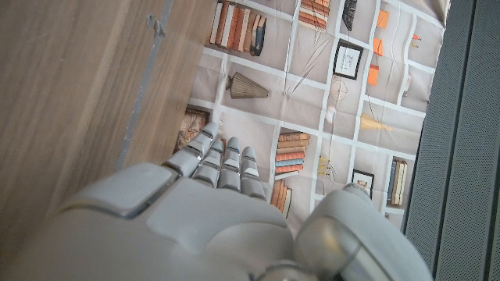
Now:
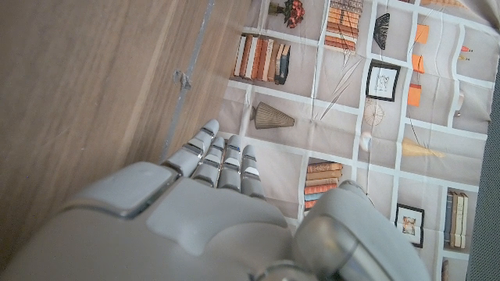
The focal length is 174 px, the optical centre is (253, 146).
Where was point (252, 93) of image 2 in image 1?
[228, 62]
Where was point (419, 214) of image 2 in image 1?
[370, 178]
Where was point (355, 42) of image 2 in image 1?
[326, 21]
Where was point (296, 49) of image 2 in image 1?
[271, 22]
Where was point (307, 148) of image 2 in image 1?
[279, 119]
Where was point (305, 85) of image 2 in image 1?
[279, 58]
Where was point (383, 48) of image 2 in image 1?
[349, 29]
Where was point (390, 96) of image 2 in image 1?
[353, 74]
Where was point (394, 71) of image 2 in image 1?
[358, 52]
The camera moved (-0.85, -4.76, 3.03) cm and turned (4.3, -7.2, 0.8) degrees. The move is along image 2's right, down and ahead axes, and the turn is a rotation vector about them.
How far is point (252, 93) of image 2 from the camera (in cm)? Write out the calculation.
Match in image 1: (228, 62)
Lens distortion: small, but non-square pixels can throw off triangulation
Estimated depth ≈ 52.3 cm
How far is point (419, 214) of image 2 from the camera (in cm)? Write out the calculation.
Match in image 1: (370, 178)
Lens distortion: small, but non-square pixels can throw off triangulation
Estimated depth ≈ 53.7 cm
